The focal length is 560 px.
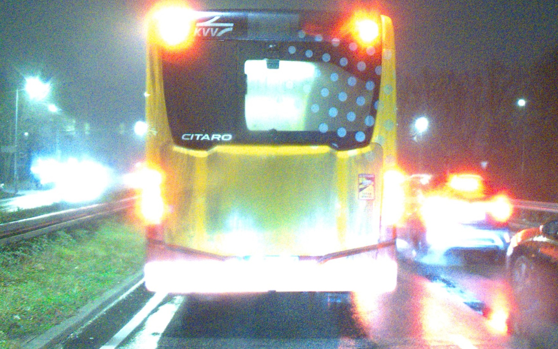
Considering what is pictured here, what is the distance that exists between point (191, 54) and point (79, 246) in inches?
219

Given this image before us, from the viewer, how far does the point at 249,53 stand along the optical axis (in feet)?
17.6

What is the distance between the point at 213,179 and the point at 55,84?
68.3 metres

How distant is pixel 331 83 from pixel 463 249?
5789 mm

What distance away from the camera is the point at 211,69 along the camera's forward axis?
533 centimetres

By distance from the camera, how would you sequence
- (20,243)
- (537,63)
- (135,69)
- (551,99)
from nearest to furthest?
1. (135,69)
2. (20,243)
3. (551,99)
4. (537,63)

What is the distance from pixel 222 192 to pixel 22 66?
5619 cm

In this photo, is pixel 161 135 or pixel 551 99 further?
pixel 551 99

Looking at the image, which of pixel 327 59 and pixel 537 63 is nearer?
pixel 327 59

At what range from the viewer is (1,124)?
149ft

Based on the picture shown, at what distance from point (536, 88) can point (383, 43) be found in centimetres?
3998

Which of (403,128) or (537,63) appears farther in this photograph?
(537,63)

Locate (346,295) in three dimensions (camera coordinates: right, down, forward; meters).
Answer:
(0.65, 1.11, 5.35)

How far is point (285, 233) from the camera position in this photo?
5354 mm

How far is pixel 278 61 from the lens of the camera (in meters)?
5.36

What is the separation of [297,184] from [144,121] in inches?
61.5

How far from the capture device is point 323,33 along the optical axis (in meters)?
5.35

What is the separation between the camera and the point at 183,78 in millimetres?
5377

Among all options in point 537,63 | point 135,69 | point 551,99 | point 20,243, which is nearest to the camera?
point 135,69

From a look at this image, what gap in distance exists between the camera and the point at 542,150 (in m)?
37.5

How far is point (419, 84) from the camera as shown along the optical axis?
16.9 ft

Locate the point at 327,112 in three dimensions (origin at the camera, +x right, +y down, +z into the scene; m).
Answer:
(0.46, -0.56, 5.33)

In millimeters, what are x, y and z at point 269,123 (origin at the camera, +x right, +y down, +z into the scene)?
(-95, -463, 5357)
